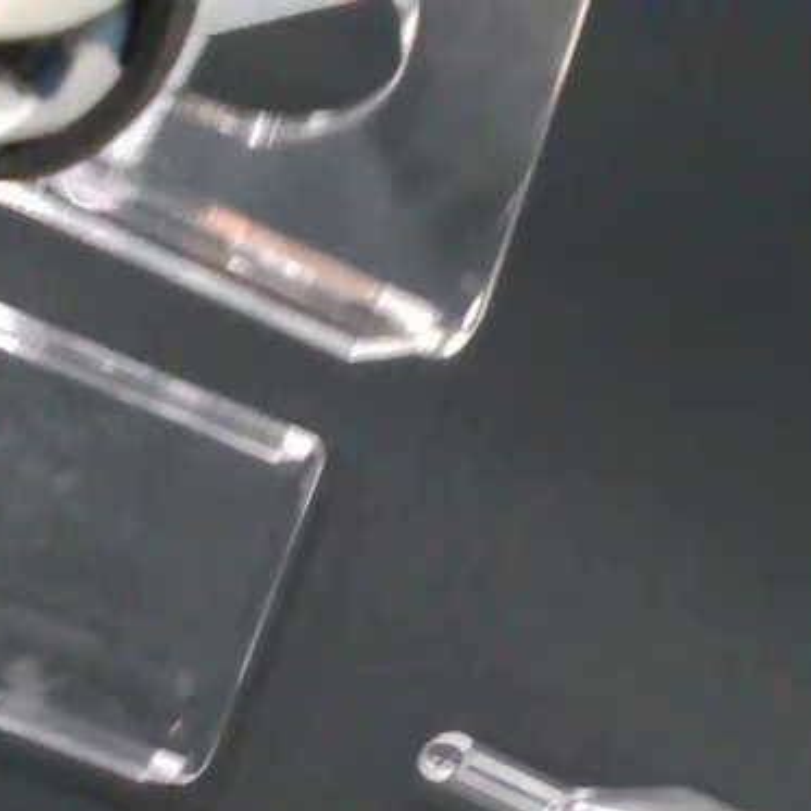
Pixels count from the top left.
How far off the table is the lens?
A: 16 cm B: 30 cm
B
